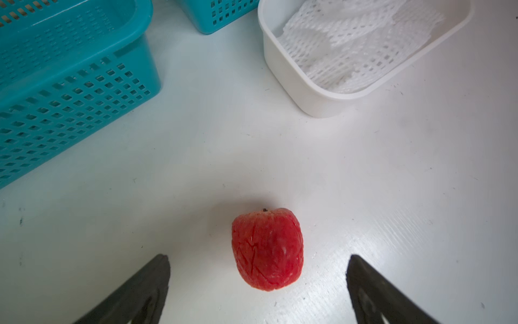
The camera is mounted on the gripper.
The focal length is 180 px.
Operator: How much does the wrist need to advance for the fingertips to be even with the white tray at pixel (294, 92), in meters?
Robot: 0.168
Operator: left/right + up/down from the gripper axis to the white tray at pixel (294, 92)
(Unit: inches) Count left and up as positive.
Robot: -1.8, 2.3
